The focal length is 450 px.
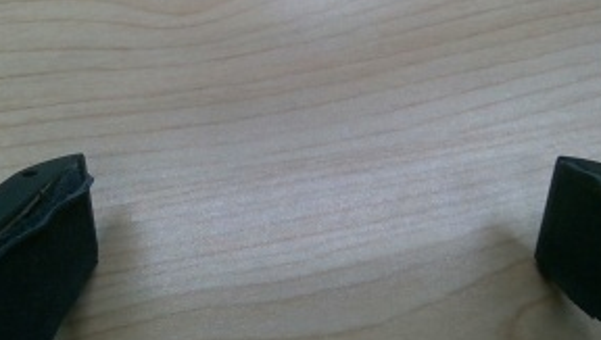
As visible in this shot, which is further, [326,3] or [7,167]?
[326,3]

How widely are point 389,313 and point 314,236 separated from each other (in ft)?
0.078

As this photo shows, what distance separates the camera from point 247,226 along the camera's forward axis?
4.23 inches

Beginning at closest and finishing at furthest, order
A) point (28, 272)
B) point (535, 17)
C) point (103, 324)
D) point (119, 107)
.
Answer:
point (28, 272)
point (103, 324)
point (119, 107)
point (535, 17)

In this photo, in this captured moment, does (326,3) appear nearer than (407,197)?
No

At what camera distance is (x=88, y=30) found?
12.9 cm

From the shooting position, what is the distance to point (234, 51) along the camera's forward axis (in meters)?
0.129

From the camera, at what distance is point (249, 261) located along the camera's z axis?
0.104 metres

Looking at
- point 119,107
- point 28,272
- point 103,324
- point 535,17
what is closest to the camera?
point 28,272

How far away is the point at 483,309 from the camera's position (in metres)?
0.103

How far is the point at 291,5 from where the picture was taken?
13.7 centimetres

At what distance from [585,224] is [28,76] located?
13.7 cm

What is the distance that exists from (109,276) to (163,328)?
0.058ft

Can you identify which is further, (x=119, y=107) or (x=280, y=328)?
(x=119, y=107)

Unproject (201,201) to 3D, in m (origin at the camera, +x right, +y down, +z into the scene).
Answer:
(-0.024, 0.008, 0.109)

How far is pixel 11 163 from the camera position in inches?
4.34

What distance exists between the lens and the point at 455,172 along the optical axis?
0.117m

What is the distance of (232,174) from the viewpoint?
0.113 m

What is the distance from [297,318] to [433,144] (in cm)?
5.6

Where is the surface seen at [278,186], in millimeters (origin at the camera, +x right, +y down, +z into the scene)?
(-6, 4, 112)

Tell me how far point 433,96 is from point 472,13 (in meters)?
0.034

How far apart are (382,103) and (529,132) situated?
0.127 feet

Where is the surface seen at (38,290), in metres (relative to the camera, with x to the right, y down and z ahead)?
(-0.040, 0.019, 0.067)
